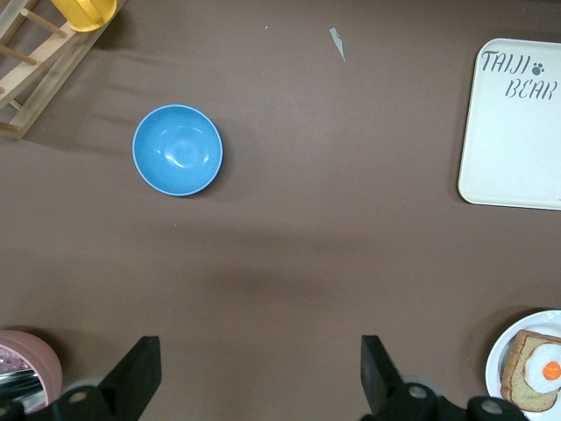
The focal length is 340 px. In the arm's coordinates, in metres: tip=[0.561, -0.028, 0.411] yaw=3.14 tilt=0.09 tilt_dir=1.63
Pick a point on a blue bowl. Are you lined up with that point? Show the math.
Blue bowl: at (176, 142)
Going straight down, the gripper lands at: (275, 207)
Gap right in the image ≈ -0.156 m
Gap up in the image ≈ 0.111 m
Image right, in the arm's axes = (cos(yaw), sin(yaw)) = (cos(3.14), sin(3.14)) = (-1.000, 0.002)
Image up, in the arm's axes = (-sin(yaw), cos(yaw)) = (-0.002, -1.000)
Move = gap right × image right + gap up × image up = -0.156 × (-1.000, 0.002) + 0.111 × (-0.002, -1.000) = (0.156, -0.111) m
Target = tip + move = (0.561, -0.028) + (0.156, -0.111) = (0.717, -0.139) m
Distance to move = √(0.156² + (-0.111)²) = 0.191 m
Lined up (within 0.02 m)? 0.191 ≥ 0.02, so no
